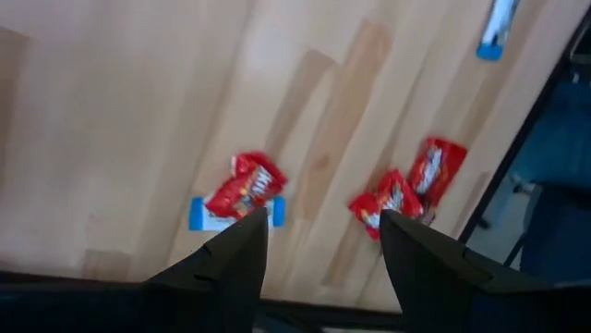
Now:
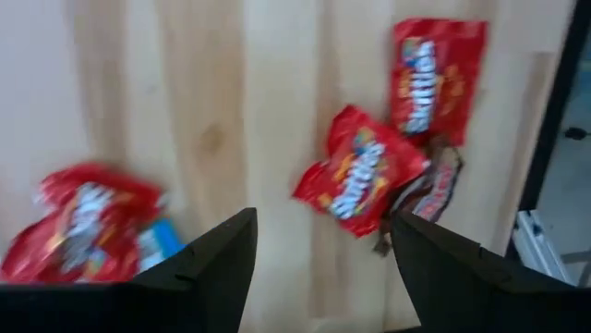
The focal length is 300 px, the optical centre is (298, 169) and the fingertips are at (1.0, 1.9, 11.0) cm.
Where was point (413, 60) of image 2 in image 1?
[430, 157]
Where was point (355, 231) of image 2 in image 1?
[372, 236]
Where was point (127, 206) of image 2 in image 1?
[271, 184]
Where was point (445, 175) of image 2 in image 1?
[427, 220]
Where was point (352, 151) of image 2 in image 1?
[390, 192]
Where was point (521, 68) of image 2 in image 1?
[473, 178]
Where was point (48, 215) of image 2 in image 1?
[239, 175]
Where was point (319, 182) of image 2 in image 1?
[367, 203]
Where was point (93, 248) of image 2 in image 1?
[251, 201]
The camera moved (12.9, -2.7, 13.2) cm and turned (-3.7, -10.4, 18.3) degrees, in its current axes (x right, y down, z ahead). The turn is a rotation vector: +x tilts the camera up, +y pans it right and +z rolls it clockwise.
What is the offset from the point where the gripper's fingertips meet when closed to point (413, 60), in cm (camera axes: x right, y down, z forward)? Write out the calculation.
Match in image 1: (430, 157)
Lens distortion: small
With the camera's turn undone = (430, 157) rotated by (3.7, 10.4, -18.3) degrees = (487, 81)
Parallax in x = 487 - 413 = 74 px
Pixels from centre = 487 - 298 = 189 px
Depth = (focal length * move right - pixels from centre * move ahead) / parallax = (300 * 12.9 - 189 * 13.2) / 74 = (3870 - 2494.8) / 74 = 1375.2 / 74 = 18.6 cm
Right of the camera = (x - centre x) * depth / focal length = (413 - 298) * 18.6 / 300 = 7.1 cm
Down from the camera = (y - centre y) * depth / focal length = (60 - 169) * 18.6 / 300 = -6.8 cm
Offset = (right, down, depth) - fingertips = (7.1, -6.8, 18.6) - (1.0, 1.9, 11.0) = (6.1, -8.7, 7.6) cm
Would closing now pinch that exact spot? no
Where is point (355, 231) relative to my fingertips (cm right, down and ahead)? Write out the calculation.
Match in image 1: (372, 236)
Lens distortion: small
With the camera's turn undone = (372, 236) rotated by (3.7, 10.4, -18.3) degrees = (447, 183)
Parallax in x = 447 - 355 = 92 px
Pixels from centre = 447 - 298 = 149 px
Depth = (focal length * move right - pixels from centre * move ahead) / parallax = (300 * 12.9 - 149 * 13.2) / 92 = (3870 - 1966.8) / 92 = 1903.2 / 92 = 20.7 cm
Right of the camera = (x - centre x) * depth / focal length = (355 - 298) * 20.7 / 300 = 3.9 cm
Down from the camera = (y - centre y) * depth / focal length = (231 - 169) * 20.7 / 300 = 4.3 cm
Offset = (right, down, depth) - fingertips = (3.9, 4.3, 20.7) - (1.0, 1.9, 11.0) = (2.9, 2.4, 9.7) cm
Would closing now pinch that exact spot? no
